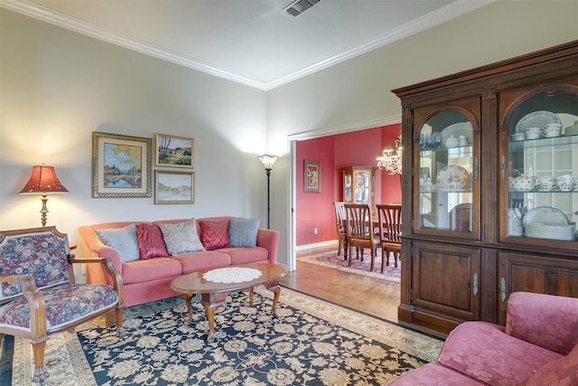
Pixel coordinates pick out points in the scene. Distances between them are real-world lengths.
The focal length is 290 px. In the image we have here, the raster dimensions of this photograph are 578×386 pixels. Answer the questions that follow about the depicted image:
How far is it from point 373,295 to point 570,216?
6.80 ft

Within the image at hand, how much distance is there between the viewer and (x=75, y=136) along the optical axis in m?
3.41

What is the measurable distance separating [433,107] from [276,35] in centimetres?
209

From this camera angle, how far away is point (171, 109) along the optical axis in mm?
4191

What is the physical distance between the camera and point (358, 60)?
3.93m

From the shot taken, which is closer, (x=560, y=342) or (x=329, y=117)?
(x=560, y=342)

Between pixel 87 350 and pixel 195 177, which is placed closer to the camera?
pixel 87 350

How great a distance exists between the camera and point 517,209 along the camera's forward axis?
228cm

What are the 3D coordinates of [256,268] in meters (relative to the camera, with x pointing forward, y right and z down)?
(3.09, -0.35, 0.79)

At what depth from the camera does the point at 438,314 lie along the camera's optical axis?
2611 mm

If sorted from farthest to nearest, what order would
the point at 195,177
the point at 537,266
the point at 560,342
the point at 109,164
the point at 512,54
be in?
1. the point at 195,177
2. the point at 109,164
3. the point at 512,54
4. the point at 537,266
5. the point at 560,342

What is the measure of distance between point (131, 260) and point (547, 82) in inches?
161

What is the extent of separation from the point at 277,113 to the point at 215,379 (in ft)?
13.4

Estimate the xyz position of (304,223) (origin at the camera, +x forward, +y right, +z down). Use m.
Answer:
(6.53, 0.35, 0.69)

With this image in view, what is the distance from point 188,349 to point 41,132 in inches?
112

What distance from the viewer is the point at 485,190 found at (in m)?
2.36

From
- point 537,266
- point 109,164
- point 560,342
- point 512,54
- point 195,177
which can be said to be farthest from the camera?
point 195,177

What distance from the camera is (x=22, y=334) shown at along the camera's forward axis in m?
1.96

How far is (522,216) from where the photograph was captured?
89.4 inches

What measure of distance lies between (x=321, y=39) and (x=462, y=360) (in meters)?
3.62

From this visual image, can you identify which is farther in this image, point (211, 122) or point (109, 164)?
point (211, 122)

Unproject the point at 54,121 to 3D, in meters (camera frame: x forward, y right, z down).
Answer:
(3.27, -2.63, -0.80)

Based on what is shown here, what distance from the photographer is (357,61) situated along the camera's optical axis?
3.94 meters
